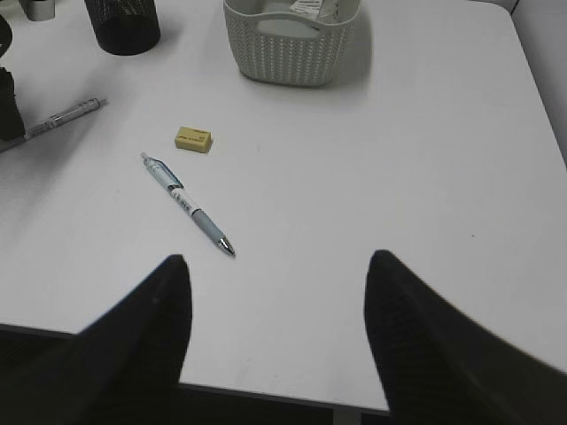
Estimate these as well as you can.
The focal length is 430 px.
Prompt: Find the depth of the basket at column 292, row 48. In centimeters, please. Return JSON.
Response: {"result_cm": 46.0}

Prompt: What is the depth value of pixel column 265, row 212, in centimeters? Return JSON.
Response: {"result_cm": 40.1}

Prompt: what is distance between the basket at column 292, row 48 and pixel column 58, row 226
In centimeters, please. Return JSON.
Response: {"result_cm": 28.5}

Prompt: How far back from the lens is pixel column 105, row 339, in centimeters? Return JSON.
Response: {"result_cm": 7.8}

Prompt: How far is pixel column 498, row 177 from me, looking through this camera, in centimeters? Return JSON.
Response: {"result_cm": 44.1}

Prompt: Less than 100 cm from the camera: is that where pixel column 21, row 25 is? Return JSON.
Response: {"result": true}

